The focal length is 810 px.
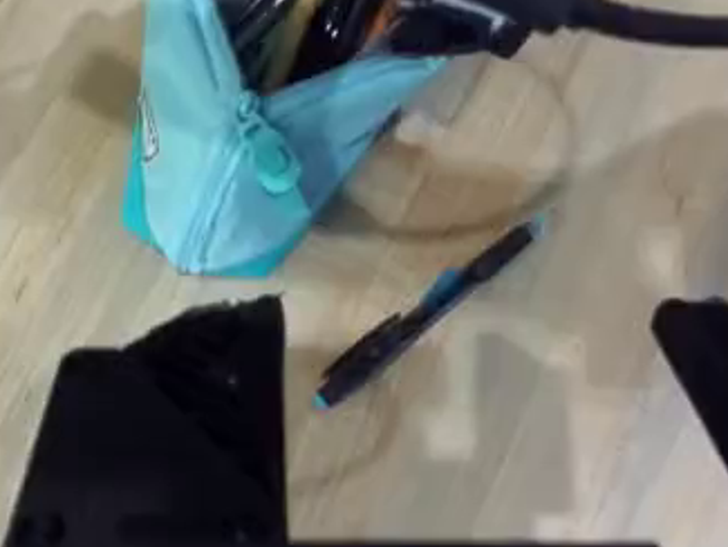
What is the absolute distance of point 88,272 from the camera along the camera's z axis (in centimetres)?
38.1

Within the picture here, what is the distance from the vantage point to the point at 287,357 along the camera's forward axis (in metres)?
0.384

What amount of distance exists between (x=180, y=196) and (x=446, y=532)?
19.3 centimetres

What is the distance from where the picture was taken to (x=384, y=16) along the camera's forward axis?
39.1 centimetres

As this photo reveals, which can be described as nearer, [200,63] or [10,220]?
[200,63]

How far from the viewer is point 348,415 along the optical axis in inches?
15.04

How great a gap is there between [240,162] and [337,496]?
164 mm

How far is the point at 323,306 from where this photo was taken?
15.39 inches

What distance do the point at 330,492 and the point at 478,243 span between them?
13.8 cm

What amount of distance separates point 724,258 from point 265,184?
240 mm

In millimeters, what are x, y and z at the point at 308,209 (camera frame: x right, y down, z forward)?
(-26, -30, 377)

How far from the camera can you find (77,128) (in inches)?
15.51

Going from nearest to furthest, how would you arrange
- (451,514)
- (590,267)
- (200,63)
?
(200,63) < (451,514) < (590,267)

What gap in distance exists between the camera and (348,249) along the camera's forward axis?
0.398 meters

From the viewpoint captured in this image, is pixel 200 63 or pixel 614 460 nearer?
pixel 200 63

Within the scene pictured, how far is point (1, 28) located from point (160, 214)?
148 millimetres

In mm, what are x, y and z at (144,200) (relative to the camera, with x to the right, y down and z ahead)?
(-99, -33, 361)

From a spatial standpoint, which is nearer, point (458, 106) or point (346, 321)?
point (346, 321)

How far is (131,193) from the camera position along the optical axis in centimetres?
37.0

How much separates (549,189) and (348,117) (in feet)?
0.429

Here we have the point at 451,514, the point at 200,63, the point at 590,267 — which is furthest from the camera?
the point at 590,267

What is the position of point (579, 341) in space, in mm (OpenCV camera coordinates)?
(102, 32, 402)

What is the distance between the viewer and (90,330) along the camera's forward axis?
14.80 inches
